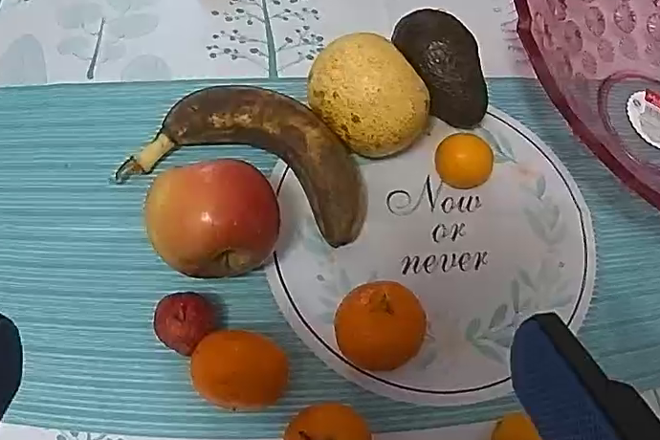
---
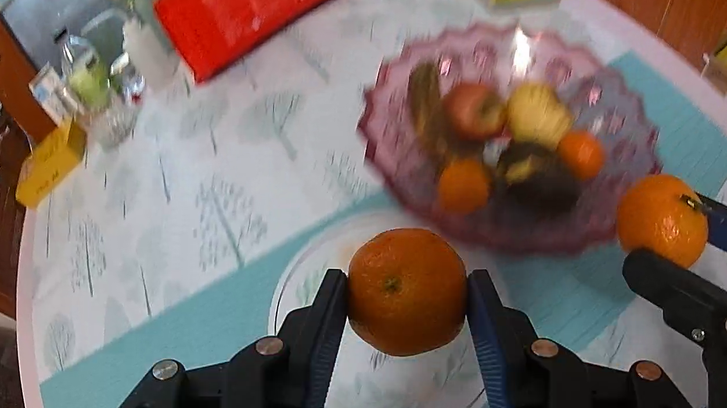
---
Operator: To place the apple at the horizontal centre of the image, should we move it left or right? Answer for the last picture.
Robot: Left.
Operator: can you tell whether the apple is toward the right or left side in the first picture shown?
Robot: Left.
